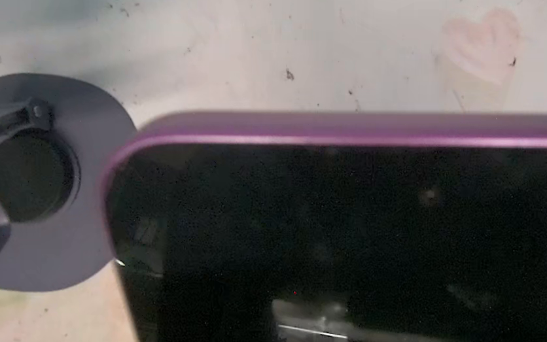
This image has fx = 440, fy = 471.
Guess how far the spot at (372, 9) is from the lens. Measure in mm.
Around 195 millimetres
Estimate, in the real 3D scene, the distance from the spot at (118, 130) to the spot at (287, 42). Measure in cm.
Around 8.0 centimetres
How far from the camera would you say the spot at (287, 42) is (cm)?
Around 19.8 centimetres
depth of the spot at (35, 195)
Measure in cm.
Around 20.2 centimetres
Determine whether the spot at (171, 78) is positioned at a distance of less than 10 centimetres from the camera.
No
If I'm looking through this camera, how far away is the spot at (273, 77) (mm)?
Around 198 millimetres
